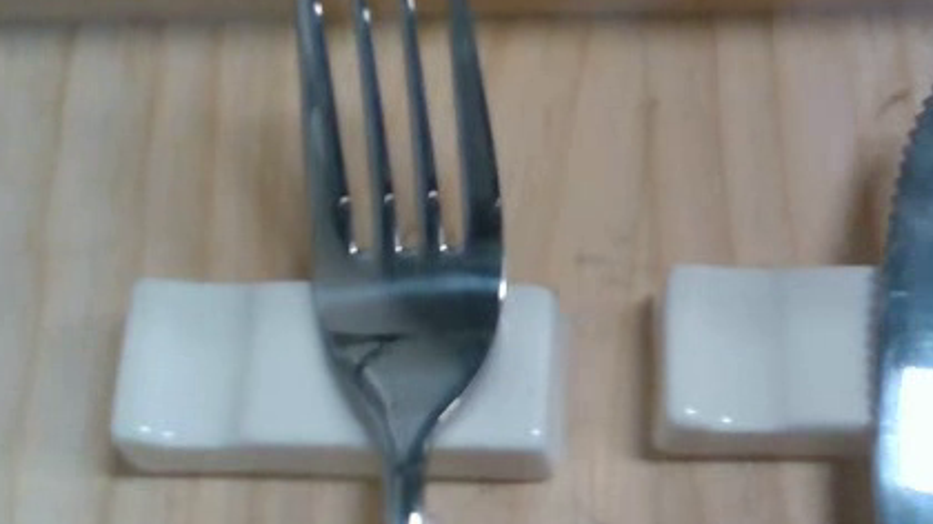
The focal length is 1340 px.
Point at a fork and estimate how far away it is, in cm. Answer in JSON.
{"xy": [407, 318], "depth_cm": 22.5}
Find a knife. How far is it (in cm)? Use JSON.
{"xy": [925, 398], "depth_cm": 23.2}
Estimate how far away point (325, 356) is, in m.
0.231
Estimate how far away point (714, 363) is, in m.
0.234
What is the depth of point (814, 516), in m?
0.242
